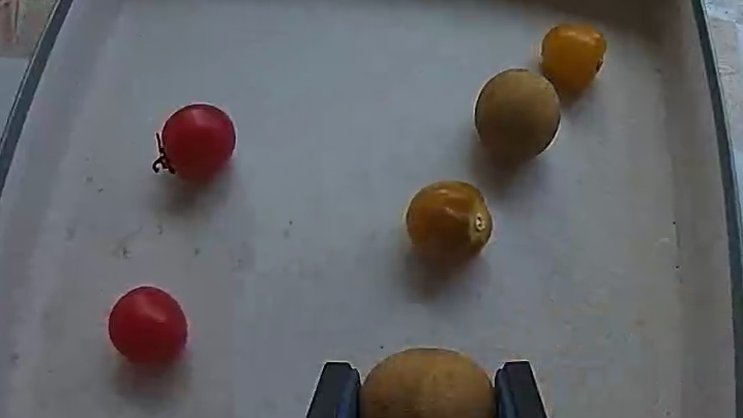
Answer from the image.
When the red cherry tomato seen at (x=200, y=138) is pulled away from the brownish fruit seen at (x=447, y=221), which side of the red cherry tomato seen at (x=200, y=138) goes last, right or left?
Right
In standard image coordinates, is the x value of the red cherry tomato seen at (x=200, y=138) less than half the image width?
Yes
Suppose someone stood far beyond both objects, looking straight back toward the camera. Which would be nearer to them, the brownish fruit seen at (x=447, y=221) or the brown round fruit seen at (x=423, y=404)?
The brownish fruit
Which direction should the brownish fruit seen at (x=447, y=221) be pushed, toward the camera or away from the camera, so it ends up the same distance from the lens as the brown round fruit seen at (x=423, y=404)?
Toward the camera
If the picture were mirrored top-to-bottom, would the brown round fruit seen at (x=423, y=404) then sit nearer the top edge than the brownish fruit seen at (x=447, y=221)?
Yes
